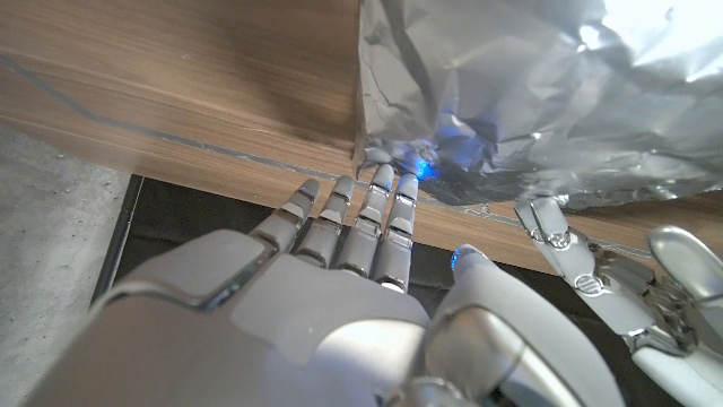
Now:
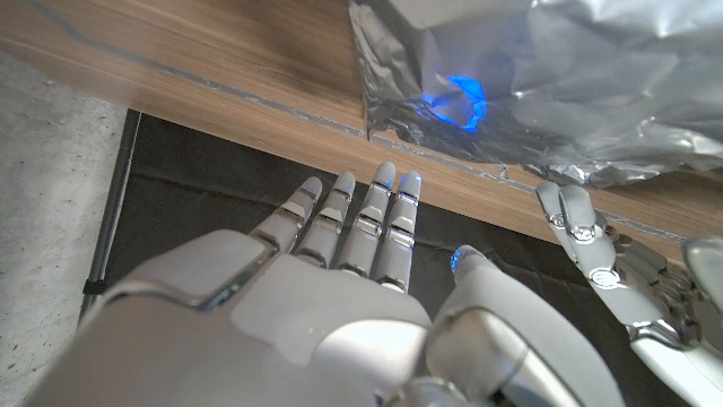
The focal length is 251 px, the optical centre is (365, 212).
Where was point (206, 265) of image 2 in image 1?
on the gripper
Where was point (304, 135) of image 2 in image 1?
[295, 186]
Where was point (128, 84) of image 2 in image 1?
[131, 152]
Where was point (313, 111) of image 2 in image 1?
[300, 163]
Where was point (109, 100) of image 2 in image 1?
[114, 167]
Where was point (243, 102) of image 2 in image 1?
[236, 160]
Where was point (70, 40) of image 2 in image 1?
[82, 118]
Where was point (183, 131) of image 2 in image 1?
[183, 191]
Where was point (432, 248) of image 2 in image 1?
[431, 289]
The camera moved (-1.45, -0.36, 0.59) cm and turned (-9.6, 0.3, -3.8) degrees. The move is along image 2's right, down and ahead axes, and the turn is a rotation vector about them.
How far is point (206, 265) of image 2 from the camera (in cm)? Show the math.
Match in image 1: it moves with the camera, so can't triangulate
Estimated depth ≈ 6.5 cm
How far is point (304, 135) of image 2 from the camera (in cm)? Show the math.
Match in image 1: (295, 186)
Lens distortion: small
With the camera's turn undone = (295, 186) rotated by (9.6, -0.3, 3.8) degrees = (295, 137)
Parallax in x = 295 - 304 = -9 px, too small to triangulate
Estimated depth ≈ 32.9 cm
